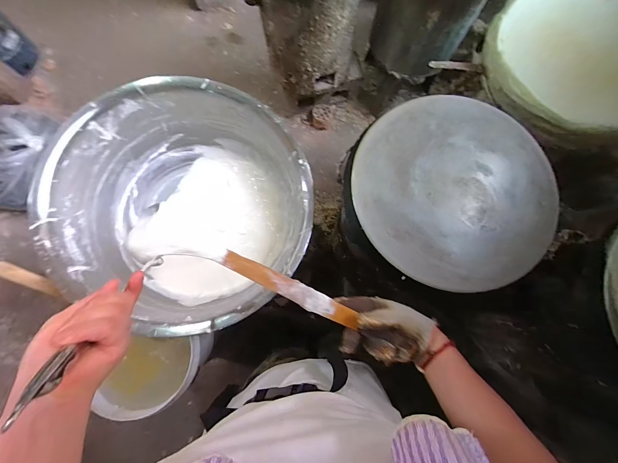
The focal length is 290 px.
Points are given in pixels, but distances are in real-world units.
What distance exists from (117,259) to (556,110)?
1032 millimetres

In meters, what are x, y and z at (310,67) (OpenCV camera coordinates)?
(0.005, -0.645, 1.130)

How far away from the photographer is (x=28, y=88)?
4.778 feet

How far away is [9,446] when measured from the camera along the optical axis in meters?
0.23

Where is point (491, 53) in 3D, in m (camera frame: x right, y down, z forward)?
(0.408, -0.399, 0.641)

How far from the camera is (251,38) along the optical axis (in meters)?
1.57

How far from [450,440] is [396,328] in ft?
0.80

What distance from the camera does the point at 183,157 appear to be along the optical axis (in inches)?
31.60

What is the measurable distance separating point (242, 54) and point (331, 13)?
88.5cm

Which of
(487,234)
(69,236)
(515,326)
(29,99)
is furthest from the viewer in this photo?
(29,99)

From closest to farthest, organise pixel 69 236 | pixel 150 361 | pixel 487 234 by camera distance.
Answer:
pixel 487 234, pixel 69 236, pixel 150 361

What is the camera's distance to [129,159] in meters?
0.75

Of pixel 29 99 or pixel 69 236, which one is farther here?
pixel 29 99

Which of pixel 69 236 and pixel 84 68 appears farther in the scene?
pixel 84 68

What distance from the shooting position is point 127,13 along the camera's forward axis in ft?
5.40

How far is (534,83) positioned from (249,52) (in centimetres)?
148.1

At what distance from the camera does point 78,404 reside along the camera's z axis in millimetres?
259

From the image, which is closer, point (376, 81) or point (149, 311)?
point (149, 311)

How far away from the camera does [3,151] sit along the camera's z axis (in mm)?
1268

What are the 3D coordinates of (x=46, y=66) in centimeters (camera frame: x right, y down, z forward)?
(-140.3, -88.4, 153.0)

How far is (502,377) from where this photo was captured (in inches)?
40.23

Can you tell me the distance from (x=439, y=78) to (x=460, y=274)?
4.237 feet

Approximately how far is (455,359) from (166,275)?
680 millimetres
